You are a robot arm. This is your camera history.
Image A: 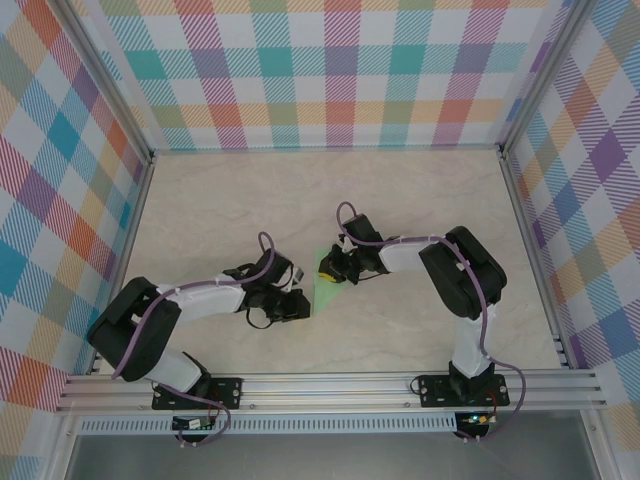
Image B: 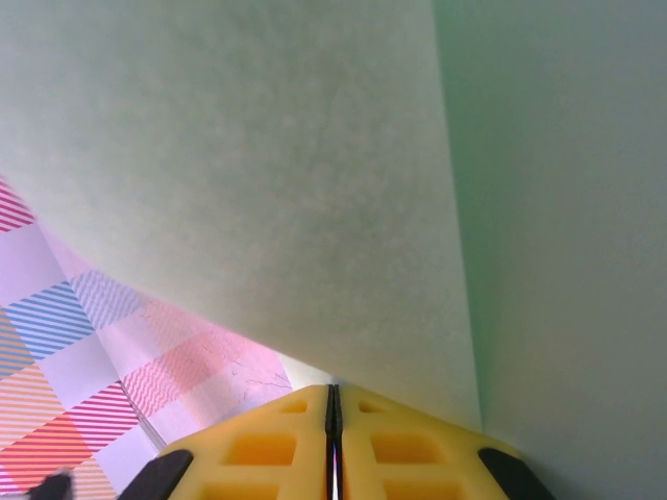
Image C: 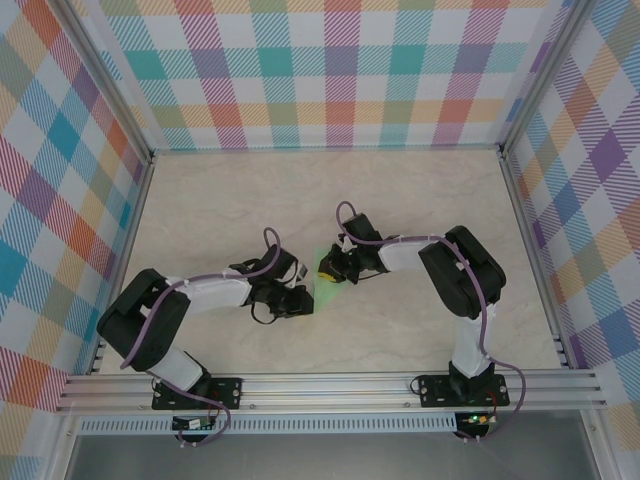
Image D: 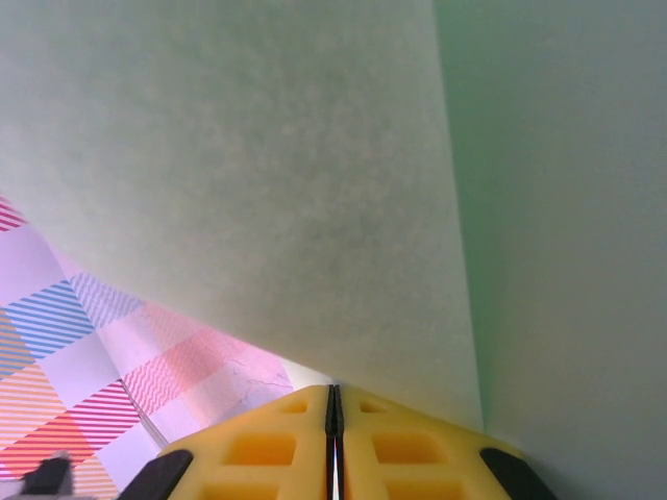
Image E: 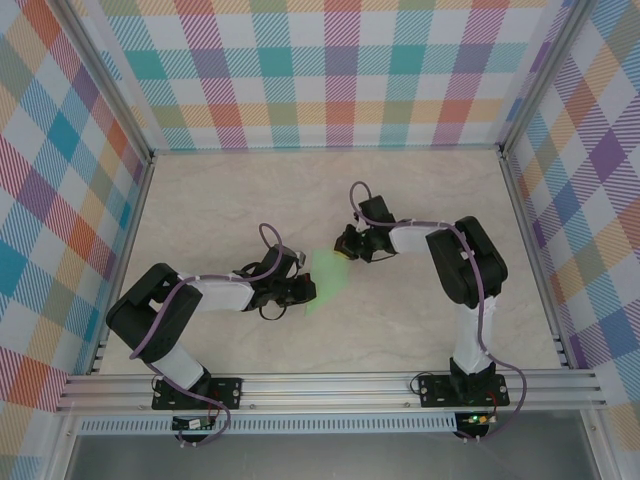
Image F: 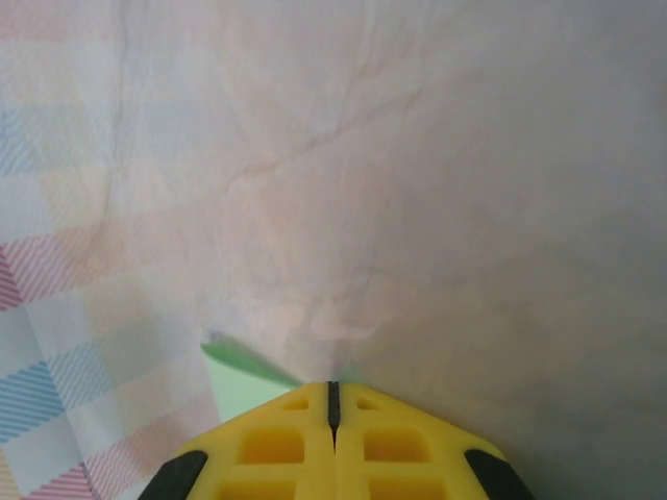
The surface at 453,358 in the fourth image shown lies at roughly 7 cm from the camera.
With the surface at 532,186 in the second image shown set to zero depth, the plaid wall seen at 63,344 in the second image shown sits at 52 cm.
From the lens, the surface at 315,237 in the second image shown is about 7 cm away.
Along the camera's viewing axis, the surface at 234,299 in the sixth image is 12 cm out.
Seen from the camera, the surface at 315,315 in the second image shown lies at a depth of 8 cm.
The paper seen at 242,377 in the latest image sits 13 cm from the camera.
